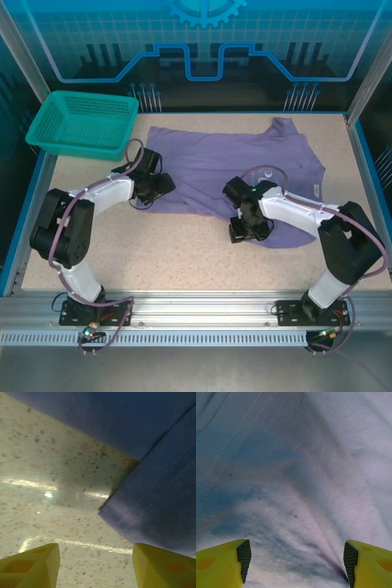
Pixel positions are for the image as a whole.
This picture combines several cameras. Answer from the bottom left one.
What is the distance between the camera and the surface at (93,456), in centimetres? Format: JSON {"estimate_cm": 9.8}
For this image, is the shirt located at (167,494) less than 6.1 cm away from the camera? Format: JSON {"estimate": false}
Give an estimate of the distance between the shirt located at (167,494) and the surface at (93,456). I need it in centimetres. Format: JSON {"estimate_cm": 5.1}
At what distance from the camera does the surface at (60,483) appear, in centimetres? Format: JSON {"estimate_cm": 10.7}
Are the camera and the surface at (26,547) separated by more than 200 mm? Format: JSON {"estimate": false}
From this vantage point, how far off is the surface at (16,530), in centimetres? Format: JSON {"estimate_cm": 12.7}
